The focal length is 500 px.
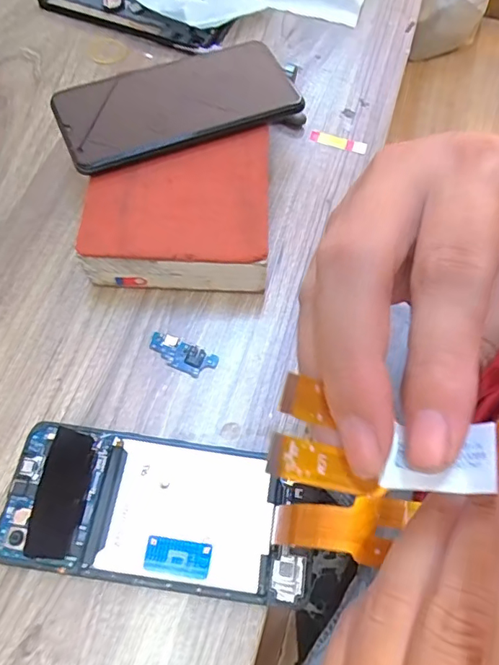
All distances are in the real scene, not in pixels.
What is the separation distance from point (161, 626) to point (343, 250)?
213mm

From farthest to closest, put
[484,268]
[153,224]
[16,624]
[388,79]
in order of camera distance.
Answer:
[388,79]
[153,224]
[16,624]
[484,268]

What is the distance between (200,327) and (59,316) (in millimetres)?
91

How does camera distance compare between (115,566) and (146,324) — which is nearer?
(115,566)

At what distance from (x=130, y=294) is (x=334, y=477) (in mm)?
226

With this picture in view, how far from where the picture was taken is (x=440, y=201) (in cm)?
15.1

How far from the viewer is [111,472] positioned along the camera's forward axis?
0.890 ft

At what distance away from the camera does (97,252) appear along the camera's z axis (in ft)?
0.966

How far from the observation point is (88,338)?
0.313m

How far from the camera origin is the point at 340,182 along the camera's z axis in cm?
37.6

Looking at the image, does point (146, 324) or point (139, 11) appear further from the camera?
point (139, 11)

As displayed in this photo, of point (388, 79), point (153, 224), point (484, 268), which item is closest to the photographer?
point (484, 268)

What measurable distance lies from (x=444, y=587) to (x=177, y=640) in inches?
6.76

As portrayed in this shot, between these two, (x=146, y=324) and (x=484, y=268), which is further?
(x=146, y=324)

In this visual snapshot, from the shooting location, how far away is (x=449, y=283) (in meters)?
0.134

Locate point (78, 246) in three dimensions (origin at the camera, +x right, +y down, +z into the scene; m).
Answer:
(-0.101, -0.051, 0.295)

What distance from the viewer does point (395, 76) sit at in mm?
435

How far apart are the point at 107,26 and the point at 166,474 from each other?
0.397 meters

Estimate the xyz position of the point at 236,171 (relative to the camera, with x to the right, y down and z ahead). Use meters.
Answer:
(-0.008, -0.105, 0.324)

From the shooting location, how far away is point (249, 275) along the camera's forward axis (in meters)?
0.308

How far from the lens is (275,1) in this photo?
46.1 centimetres

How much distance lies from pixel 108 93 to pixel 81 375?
0.190 metres

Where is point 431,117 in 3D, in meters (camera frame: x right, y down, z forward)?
(0.519, -0.612, 1.412)
